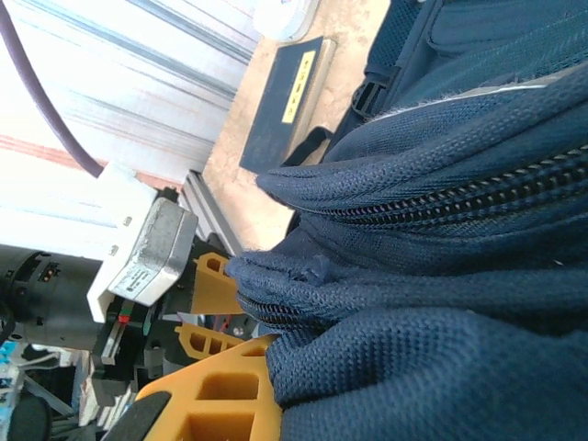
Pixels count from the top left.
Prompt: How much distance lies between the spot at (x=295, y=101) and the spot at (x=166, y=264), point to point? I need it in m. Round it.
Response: Around 0.36 m, point to point.

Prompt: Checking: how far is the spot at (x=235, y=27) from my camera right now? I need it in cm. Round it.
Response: It's roughly 65 cm from the lens.

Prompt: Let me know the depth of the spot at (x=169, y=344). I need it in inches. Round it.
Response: 8 in, roughly.

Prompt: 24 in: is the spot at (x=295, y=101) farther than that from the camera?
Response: no

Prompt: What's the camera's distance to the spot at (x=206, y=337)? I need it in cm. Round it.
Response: The camera is 21 cm from the spot at (x=206, y=337).

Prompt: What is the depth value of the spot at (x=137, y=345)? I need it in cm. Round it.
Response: Its depth is about 19 cm.

